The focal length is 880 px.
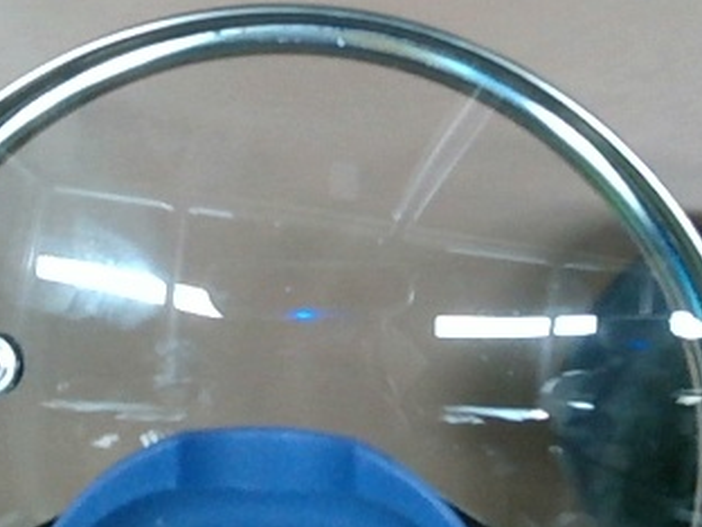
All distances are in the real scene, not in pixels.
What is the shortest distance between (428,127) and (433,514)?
0.792 ft

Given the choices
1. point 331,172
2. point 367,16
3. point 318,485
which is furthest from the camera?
point 331,172

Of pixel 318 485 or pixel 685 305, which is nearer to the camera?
pixel 318 485

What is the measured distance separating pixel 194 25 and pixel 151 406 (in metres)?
0.184

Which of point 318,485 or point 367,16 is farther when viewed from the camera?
point 367,16

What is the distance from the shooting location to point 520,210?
34.7cm

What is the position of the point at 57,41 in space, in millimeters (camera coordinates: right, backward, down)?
(-118, -342, -89)

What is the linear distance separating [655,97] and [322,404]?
0.181 m

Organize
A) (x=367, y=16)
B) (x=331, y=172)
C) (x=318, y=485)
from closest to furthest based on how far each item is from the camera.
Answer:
(x=318, y=485) → (x=367, y=16) → (x=331, y=172)

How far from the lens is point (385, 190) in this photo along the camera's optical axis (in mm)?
343

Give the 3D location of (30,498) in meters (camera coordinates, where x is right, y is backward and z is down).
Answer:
(-0.124, -0.342, 0.090)

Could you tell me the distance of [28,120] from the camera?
169 millimetres

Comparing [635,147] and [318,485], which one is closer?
[318,485]

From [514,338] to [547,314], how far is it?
0.054ft

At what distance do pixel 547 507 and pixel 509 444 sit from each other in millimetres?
26

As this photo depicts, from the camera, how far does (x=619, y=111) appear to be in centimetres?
34.8

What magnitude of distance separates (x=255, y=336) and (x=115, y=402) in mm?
62

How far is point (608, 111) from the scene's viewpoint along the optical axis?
0.348 m

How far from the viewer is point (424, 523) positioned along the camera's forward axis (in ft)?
0.396

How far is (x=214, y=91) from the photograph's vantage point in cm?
33.2

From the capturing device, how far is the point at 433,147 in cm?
34.5

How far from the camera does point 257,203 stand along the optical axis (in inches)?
13.28

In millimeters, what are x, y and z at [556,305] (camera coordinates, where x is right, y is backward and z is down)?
(80, -345, 16)
